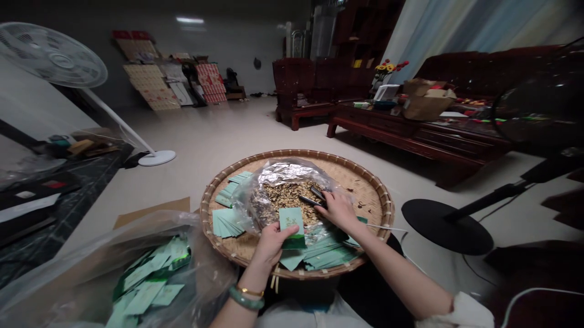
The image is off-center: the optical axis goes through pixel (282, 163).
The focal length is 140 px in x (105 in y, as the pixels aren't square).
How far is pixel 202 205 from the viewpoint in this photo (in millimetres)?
502

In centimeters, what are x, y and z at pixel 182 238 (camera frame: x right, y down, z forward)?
(-43.0, 43.2, 61.4)

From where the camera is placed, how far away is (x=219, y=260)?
41.6 centimetres

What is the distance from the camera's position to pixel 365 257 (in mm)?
326

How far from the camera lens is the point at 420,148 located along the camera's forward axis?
1.16 metres

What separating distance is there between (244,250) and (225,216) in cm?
16.7

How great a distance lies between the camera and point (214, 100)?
4.36 metres

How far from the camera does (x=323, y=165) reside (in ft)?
2.48

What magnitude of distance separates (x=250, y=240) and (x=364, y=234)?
0.33 m

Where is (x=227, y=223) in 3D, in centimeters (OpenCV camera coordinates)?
(-18.6, 27.3, 48.6)

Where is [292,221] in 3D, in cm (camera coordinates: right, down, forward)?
(2.5, 18.5, 34.5)

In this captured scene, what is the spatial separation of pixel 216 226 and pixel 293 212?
30.0cm

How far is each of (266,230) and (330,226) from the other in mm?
190

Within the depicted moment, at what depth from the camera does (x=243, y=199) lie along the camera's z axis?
1.389ft

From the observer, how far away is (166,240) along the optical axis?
0.67 metres

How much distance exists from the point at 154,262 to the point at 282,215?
0.58 m

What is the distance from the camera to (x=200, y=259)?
456 mm

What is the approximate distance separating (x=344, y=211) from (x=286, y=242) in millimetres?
170
